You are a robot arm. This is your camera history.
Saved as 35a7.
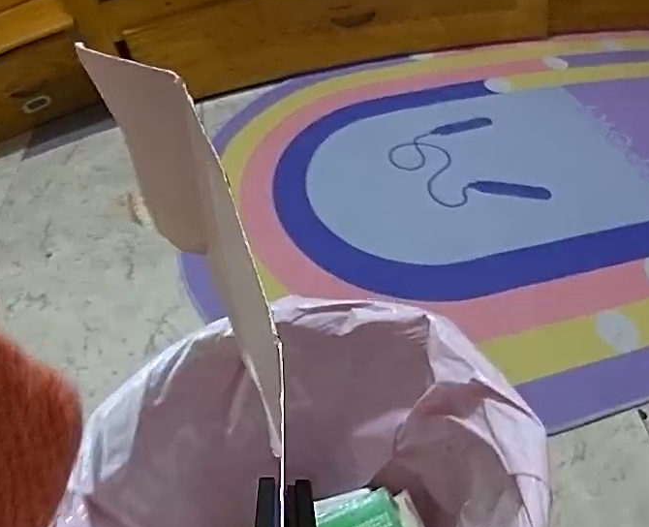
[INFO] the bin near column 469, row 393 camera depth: 328 mm
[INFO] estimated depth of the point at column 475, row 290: 748 mm
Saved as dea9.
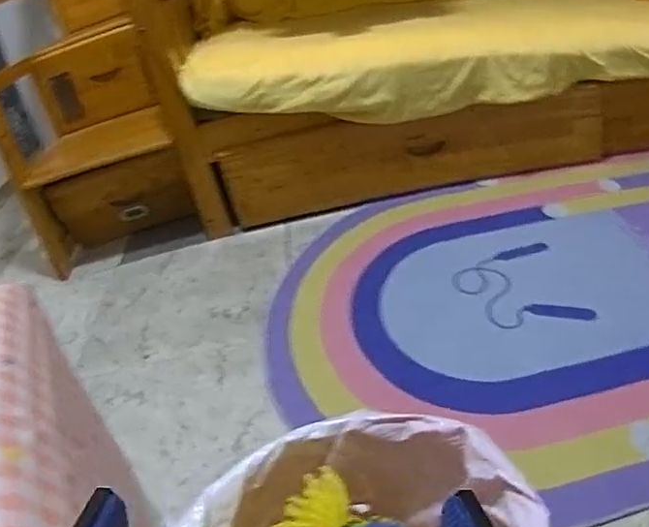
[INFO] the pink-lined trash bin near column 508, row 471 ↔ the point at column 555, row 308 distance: 630 mm
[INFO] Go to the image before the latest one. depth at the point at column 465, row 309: 727 mm
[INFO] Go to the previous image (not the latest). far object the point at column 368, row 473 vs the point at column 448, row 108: The point at column 448, row 108
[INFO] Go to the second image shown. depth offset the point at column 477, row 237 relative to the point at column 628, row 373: 399 mm
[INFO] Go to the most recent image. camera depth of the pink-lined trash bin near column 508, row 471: 401 mm
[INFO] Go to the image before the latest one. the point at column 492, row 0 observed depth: 1212 mm
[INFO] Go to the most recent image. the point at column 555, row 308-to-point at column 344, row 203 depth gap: 459 mm
